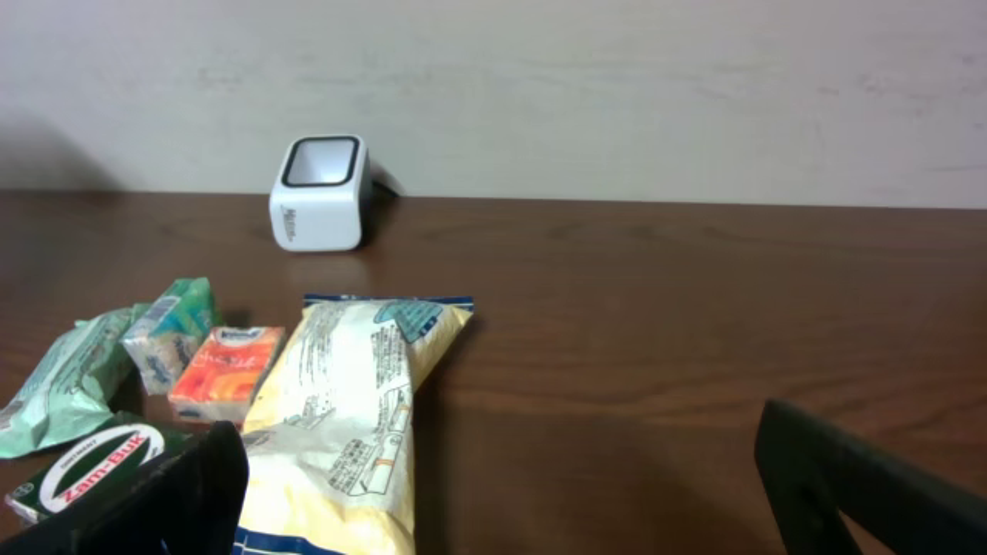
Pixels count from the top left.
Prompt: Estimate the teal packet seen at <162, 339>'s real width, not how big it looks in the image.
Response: 4.3 cm.

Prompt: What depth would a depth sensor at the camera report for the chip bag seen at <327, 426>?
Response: 26.2 cm.

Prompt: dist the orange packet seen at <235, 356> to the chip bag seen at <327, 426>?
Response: 11.0 cm.

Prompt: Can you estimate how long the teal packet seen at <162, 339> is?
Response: 6.8 cm.

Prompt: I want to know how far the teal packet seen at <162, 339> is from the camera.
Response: 32.0 cm.

